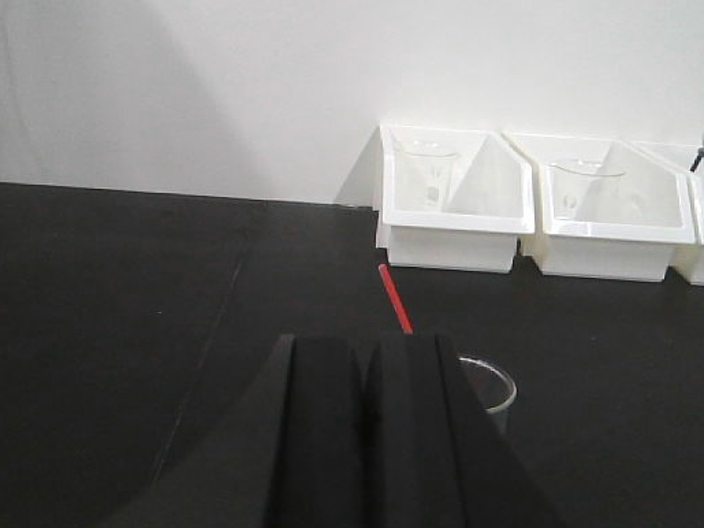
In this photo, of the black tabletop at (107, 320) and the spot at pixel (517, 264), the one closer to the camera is the black tabletop at (107, 320).
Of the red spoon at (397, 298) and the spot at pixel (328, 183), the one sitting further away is the spot at pixel (328, 183).
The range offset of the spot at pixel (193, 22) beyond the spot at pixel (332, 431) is 715 mm.
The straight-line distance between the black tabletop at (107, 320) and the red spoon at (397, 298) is 250 mm.
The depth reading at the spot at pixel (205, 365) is 512 mm.
